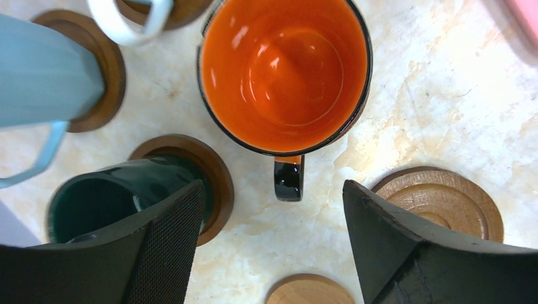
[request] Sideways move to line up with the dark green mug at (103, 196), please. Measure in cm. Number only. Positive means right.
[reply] -13.2
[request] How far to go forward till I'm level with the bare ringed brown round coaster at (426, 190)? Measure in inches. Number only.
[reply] 1.3
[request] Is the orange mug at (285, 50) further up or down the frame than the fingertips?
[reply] up
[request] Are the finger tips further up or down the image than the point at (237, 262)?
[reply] up
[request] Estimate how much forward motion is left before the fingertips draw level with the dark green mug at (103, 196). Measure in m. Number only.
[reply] 0.028
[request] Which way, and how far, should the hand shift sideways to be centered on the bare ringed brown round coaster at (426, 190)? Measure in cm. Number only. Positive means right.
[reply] 12.1
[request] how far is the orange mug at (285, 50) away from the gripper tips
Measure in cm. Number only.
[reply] 11.0
